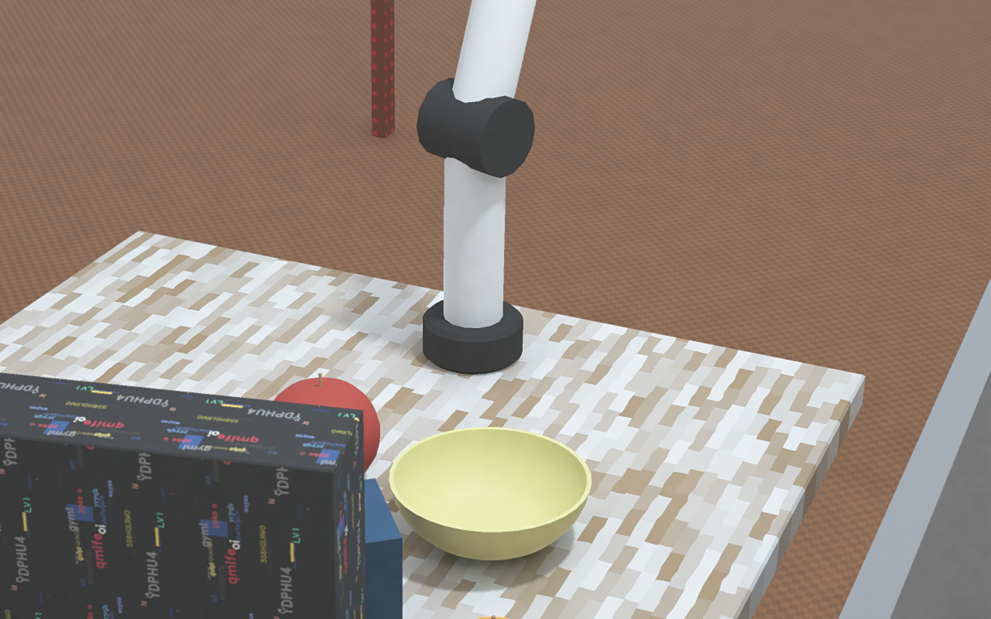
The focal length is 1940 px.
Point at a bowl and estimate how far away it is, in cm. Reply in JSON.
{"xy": [490, 490], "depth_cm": 137.7}
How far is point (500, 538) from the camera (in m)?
1.264
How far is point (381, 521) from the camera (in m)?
1.227
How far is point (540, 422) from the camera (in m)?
1.484
